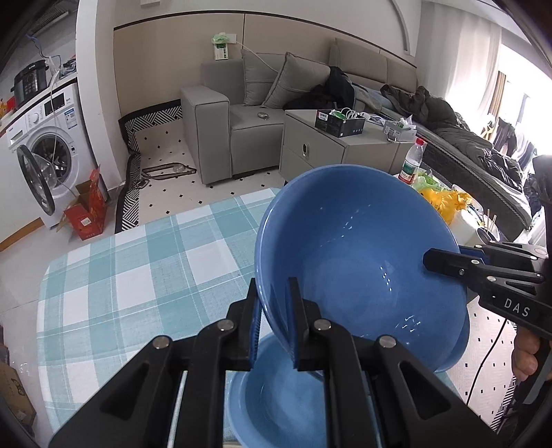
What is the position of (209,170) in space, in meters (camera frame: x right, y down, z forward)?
(-0.377, -0.342, 1.148)

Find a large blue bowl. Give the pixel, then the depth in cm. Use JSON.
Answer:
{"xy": [359, 262], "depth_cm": 19.1}

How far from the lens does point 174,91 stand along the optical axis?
50.16 inches

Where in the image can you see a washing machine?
(45, 148)

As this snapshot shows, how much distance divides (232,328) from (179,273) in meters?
0.294

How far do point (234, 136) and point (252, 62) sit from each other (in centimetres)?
70.7

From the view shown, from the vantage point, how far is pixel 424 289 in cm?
14.7

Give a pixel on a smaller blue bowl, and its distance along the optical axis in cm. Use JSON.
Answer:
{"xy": [276, 400], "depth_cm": 20.0}

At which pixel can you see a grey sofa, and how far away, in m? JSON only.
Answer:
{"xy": [242, 131], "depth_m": 1.061}

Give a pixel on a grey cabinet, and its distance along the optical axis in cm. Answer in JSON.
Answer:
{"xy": [331, 152], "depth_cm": 73.7}

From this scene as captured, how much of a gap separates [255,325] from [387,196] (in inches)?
6.27

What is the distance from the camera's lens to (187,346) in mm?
70

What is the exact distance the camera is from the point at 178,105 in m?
1.369

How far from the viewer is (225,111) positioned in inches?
36.76

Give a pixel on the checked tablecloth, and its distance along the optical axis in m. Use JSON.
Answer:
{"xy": [138, 276], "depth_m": 0.313}

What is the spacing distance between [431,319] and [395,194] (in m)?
0.115

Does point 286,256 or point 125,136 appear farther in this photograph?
point 125,136

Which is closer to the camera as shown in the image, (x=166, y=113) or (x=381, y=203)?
(x=381, y=203)

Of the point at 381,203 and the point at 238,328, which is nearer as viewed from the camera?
the point at 238,328

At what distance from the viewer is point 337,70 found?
126.0 centimetres

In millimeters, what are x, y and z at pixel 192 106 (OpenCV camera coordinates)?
(-409, -614, 870)

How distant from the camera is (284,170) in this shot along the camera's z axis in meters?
1.103

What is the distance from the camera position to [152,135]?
4.694 ft
